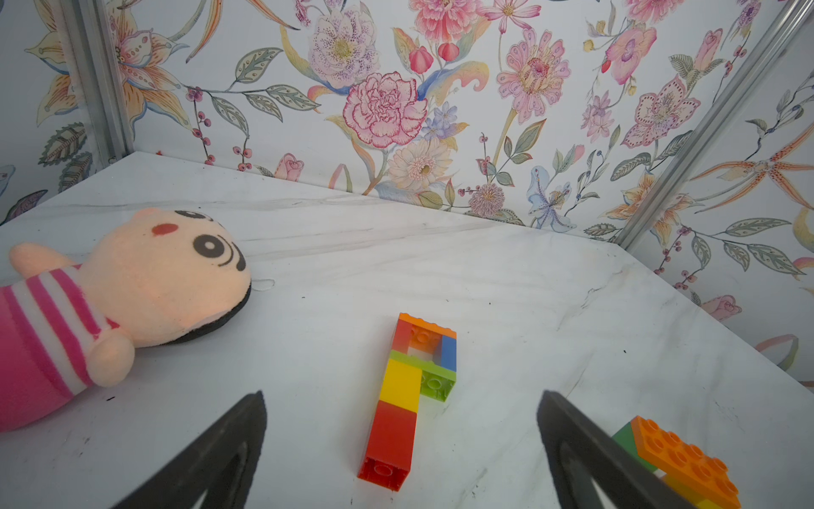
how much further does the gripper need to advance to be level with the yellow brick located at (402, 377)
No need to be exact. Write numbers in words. One hundred six millimetres
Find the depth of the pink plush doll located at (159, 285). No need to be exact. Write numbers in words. One hundred ninety-eight millimetres
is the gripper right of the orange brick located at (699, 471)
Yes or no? No
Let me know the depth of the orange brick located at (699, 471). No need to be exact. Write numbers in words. Two hundred thirteen millimetres
